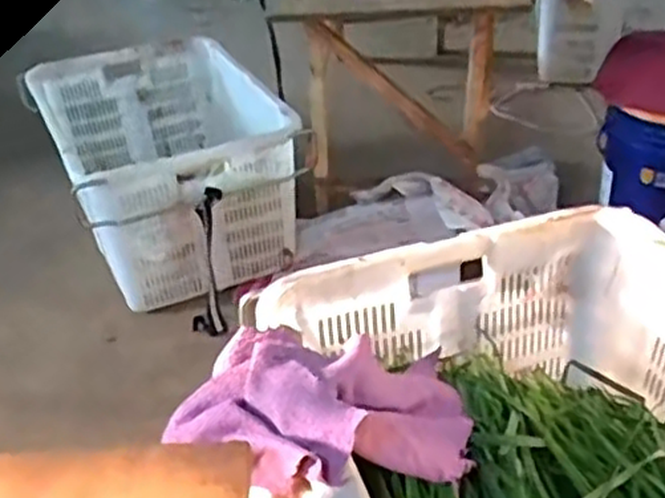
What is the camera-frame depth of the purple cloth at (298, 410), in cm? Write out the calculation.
Edges: (167, 422), (472, 422)
True size across the line of sight ≈ 28.5 cm
Size in pixels = 472 − 167 = 305 px
Focal length ≈ 800 px
Depth = focal length × true size ÷ size in pixels = 800 × 28.5 ÷ 305 = 74.8 cm
